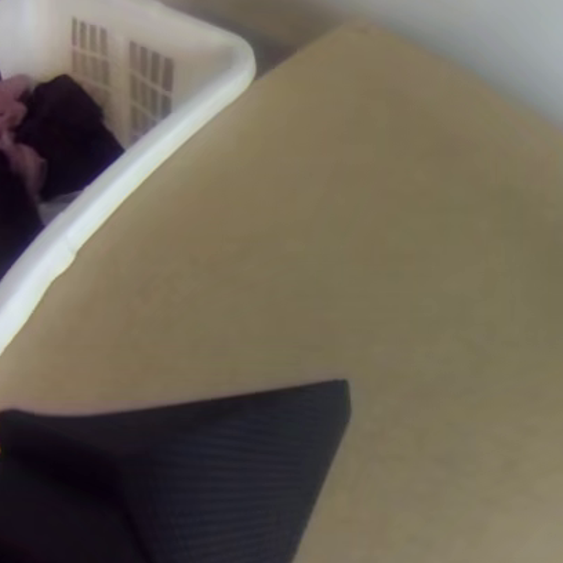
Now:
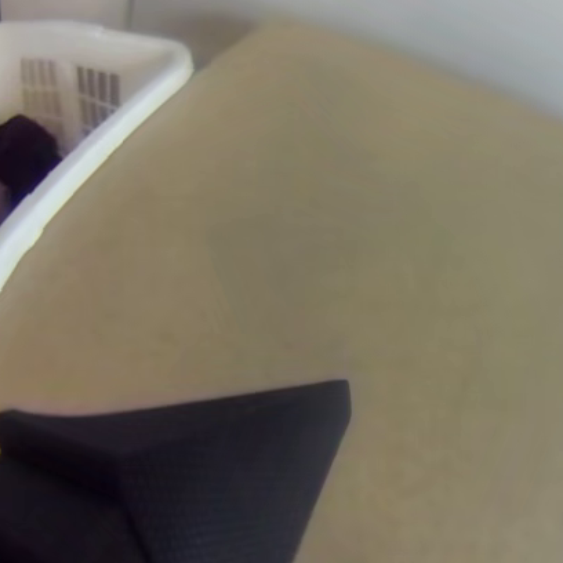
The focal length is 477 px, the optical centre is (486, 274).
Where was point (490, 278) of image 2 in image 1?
[541, 366]
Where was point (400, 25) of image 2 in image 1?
[480, 43]
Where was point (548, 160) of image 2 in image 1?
out of view
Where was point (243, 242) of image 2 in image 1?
[293, 301]
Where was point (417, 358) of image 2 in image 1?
[458, 451]
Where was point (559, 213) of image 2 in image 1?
out of view
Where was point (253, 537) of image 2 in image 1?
on the gripper
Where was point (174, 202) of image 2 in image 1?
[221, 241]
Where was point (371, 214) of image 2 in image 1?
[430, 281]
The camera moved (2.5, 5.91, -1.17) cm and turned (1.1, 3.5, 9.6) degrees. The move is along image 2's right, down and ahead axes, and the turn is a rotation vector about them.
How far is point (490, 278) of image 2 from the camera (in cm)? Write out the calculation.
Match in image 1: (541, 366)
Lens distortion: small
With the camera's turn undone = (541, 366) rotated by (-1.1, -3.5, -9.6) degrees = (527, 367)
Shift in y = 367 - 278 = 89 px
Pixels from centre = 367 - 274 = 93 px
Depth = (focal length * move down - pixels from centre * move ahead) / shift = (477 * 5.91 - 93 * (-1.17)) / 89 = (2819.07 - (-108.81)) / 89 = 2927.88 / 89 = 32.9 cm
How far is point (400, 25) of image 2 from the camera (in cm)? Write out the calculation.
Match in image 1: (480, 43)
Lens distortion: too large to triangulate
Depth by eye ≈ 57.6 cm
